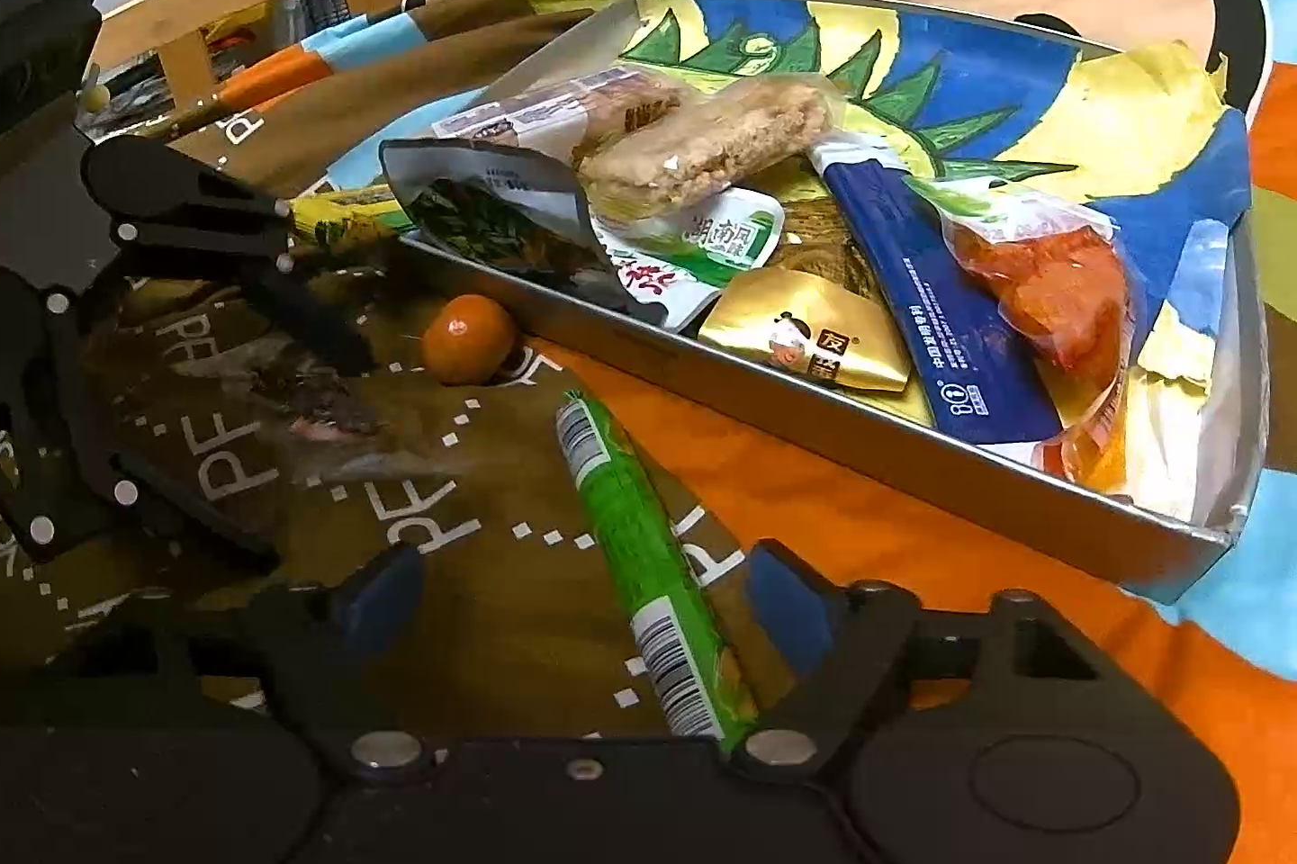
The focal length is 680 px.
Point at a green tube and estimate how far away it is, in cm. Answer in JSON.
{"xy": [704, 696], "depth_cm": 12.2}
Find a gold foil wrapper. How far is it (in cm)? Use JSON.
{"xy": [799, 322], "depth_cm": 19.2}
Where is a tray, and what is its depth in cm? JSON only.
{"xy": [1154, 553], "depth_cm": 11.0}
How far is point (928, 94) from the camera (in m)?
0.274
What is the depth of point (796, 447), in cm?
18.0
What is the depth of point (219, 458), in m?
0.192
